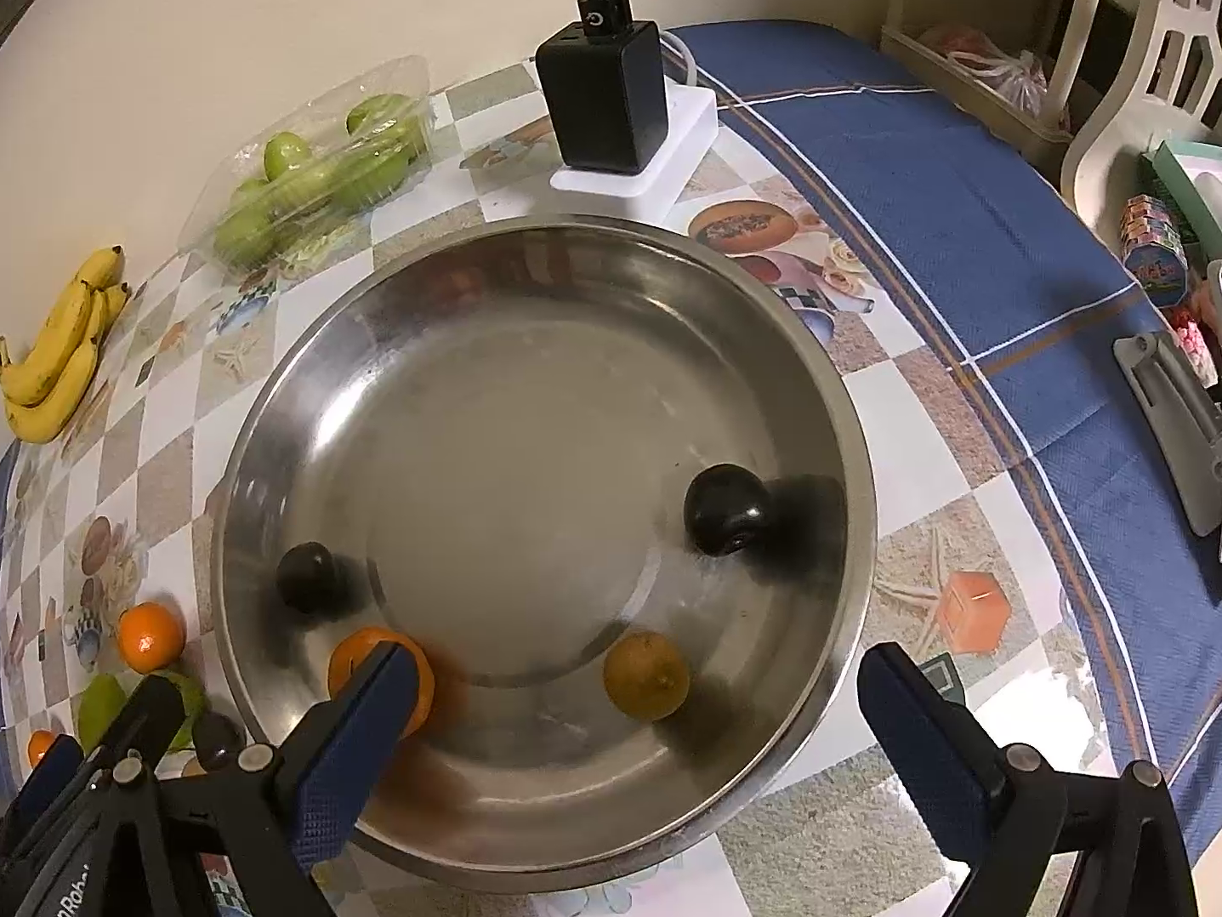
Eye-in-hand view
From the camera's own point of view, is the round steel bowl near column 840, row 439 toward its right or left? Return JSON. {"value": "right"}
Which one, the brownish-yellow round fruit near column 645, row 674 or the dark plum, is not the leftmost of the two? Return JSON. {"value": "the brownish-yellow round fruit"}
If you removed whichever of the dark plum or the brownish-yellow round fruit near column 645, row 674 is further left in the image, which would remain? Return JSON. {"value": "the brownish-yellow round fruit"}
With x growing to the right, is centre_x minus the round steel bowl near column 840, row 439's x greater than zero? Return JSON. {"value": "no"}
